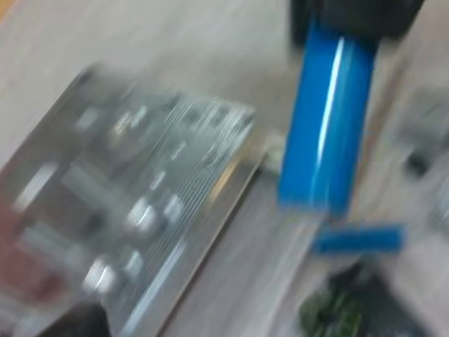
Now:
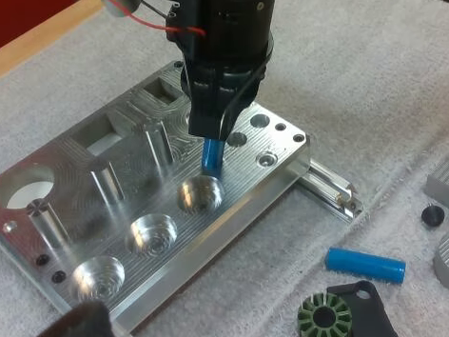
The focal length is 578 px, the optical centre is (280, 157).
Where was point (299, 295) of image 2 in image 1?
[299, 291]
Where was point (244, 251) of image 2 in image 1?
[224, 261]
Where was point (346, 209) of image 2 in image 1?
hidden
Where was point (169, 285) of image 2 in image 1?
[149, 330]
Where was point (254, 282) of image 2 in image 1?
[244, 293]
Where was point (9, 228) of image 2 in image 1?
out of view
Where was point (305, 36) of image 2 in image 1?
out of view
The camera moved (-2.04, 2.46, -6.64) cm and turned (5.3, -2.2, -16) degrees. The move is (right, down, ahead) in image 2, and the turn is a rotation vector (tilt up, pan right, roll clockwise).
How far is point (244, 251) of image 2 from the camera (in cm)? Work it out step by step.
In image 1: (224, 261)
Lens distortion: small
Without the rotation = (224, 261) rotated by (-5.3, 2.2, 16) degrees = (211, 299)
Disparity in y = 299 - 251 = 48 px
Pixels from centre = 299 - 157 = 142 px
Depth = (focal length · move down - pixels from centre · move ahead) / disparity = (578 · 2.46 - 142 · (-6.64)) / 48 = (1421.88 - (-942.88)) / 48 = 2364.76 / 48 = 49.3 cm
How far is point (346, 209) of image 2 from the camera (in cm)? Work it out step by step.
In image 1: hidden, so can't triangulate
Depth by eye ≈ 51.1 cm
